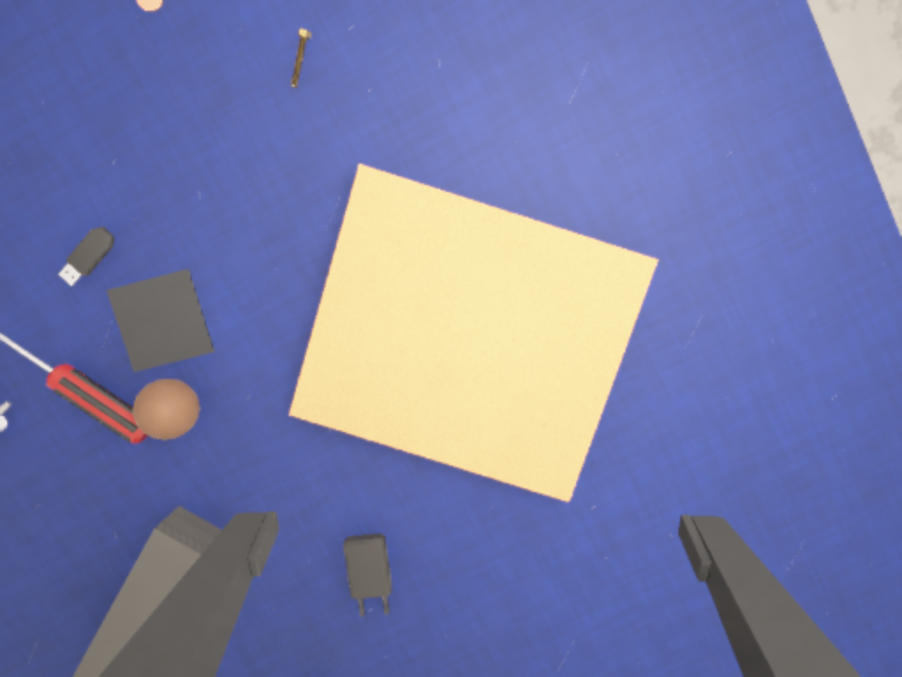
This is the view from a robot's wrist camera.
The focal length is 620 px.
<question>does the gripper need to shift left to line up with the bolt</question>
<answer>Yep.</answer>
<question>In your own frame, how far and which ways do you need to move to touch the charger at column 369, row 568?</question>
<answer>Left 7.5 centimeters / down 25.8 centimeters / forward 23.7 centimeters.</answer>
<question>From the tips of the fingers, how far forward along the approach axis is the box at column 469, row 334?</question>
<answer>27.5 centimeters.</answer>
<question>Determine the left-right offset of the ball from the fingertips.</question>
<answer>Left 20.7 centimeters.</answer>
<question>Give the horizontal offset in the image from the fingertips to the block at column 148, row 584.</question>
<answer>Left 22.9 centimeters.</answer>
